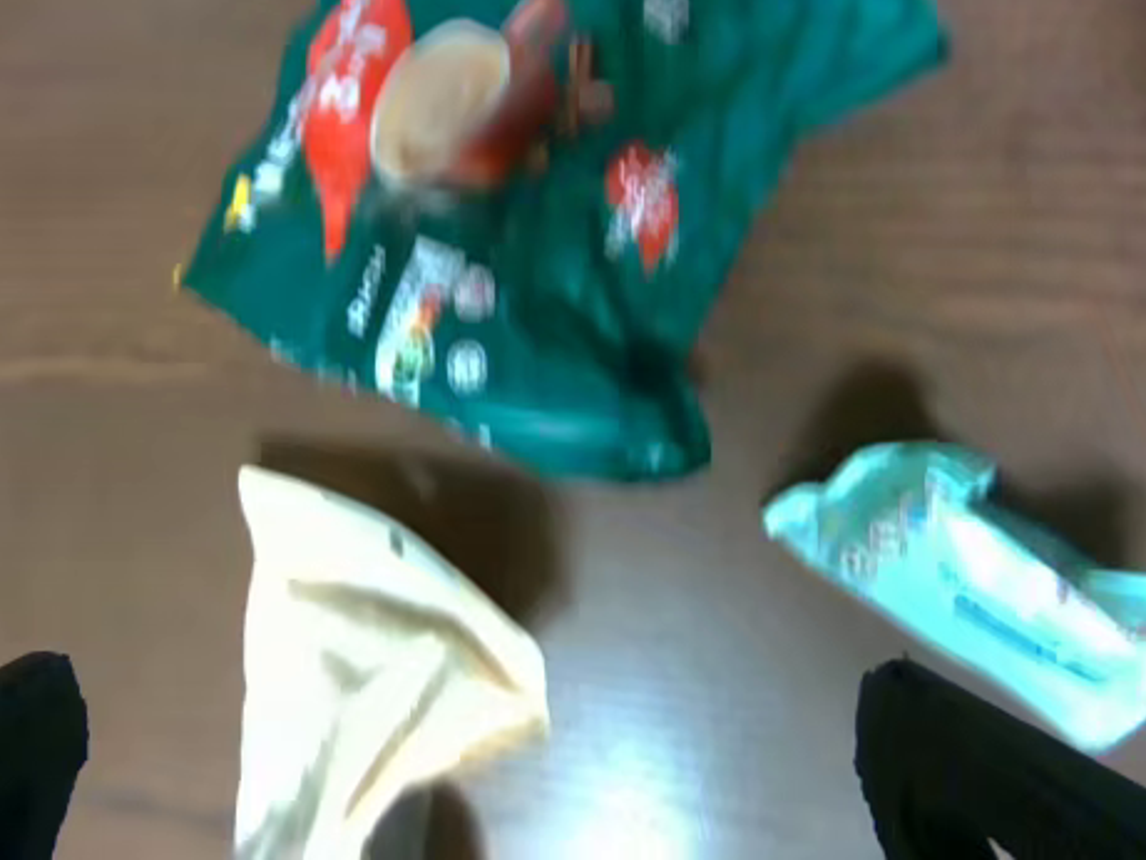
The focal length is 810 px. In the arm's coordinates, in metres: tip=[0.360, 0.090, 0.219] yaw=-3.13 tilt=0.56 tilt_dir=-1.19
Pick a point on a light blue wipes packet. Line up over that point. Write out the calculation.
Light blue wipes packet: at (1092, 637)
Spot straight below the gripper: (589, 534)
Gap right in the image ≈ 0.152 m
Gap up in the image ≈ -0.022 m
Image right, in the arm's axes = (cos(yaw), sin(yaw)) = (cos(-3.13), sin(-3.13)) = (-1.000, -0.012)
Image up, in the arm's axes = (-sin(yaw), cos(yaw)) = (0.012, -1.000)
Move = gap right * image right + gap up * image up = 0.152 * (-1.000, -0.012) + (-0.022) * (0.012, -1.000) = (-0.152, 0.020) m
Goal = tip + move = (0.360, 0.090) + (-0.152, 0.020) = (0.208, 0.110) m
Distance to move = sqrt((-0.152)^2 + 0.020^2) = 0.153 m
Lined up already (within 0.02 m)? 0.153 >= 0.02, so no
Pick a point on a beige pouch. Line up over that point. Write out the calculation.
Beige pouch: at (396, 689)
Spot straight below the gripper: (589, 534)
Gap right in the image ≈ -0.065 m
Gap up in the image ≈ -0.053 m
Image right, in the arm's axes = (cos(yaw), sin(yaw)) = (cos(-3.13), sin(-3.13)) = (-1.000, -0.012)
Image up, in the arm's axes = (-sin(yaw), cos(yaw)) = (0.012, -1.000)
Move = gap right * image right + gap up * image up = -0.065 * (-1.000, -0.012) + (-0.053) * (0.012, -1.000) = (0.064, 0.054) m
Goal = tip + move = (0.360, 0.090) + (0.064, 0.054) = (0.424, 0.144) m
Distance to move = sqrt(0.064^2 + 0.054^2) = 0.084 m
Lined up already (within 0.02 m)? 0.084 >= 0.02, so no
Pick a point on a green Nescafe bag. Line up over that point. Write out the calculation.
Green Nescafe bag: at (495, 190)
Spot straight below the gripper: (589, 534)
Gap right in the image ≈ -0.022 m
Gap up in the image ≈ 0.109 m
Image right, in the arm's axes = (cos(yaw), sin(yaw)) = (cos(-3.13), sin(-3.13)) = (-1.000, -0.012)
Image up, in the arm's axes = (-sin(yaw), cos(yaw)) = (0.012, -1.000)
Move = gap right * image right + gap up * image up = -0.022 * (-1.000, -0.012) + 0.109 * (0.012, -1.000) = (0.023, -0.109) m
Goal = tip + move = (0.360, 0.090) + (0.023, -0.109) = (0.383, -0.019) m
Distance to move = sqrt(0.023^2 + (-0.109)^2) = 0.111 m
Lined up already (within 0.02 m)? 0.111 >= 0.02, so no
